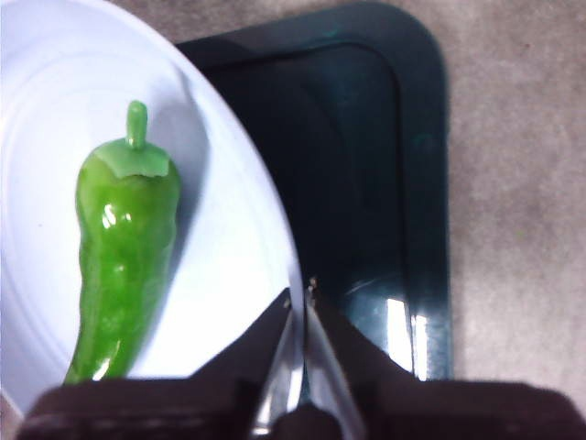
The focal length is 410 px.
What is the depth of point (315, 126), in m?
0.137
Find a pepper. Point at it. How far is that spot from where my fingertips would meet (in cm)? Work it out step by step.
Where the fingertips would meet: at (303, 317), depth ≈ 12.3 cm
Pepper: at (124, 247), depth ≈ 14.2 cm
Forward = object depth - fingertip depth = 14.2 - 12.3 = 1.9 cm
Right of the fingertips ≈ -6.1 cm
Down from the fingertips ≈ -2.0 cm
Straight-line distance = sqrt(forward^2 + right^2 + down^2) = sqrt(1.9^2 + (-6.1)^2 + (-2.0)^2) = 6.7 cm
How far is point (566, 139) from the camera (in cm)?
11.1
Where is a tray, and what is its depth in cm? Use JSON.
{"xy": [366, 182], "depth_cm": 13.4}
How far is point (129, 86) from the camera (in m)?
0.150
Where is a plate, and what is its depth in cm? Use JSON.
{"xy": [228, 247], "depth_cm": 15.3}
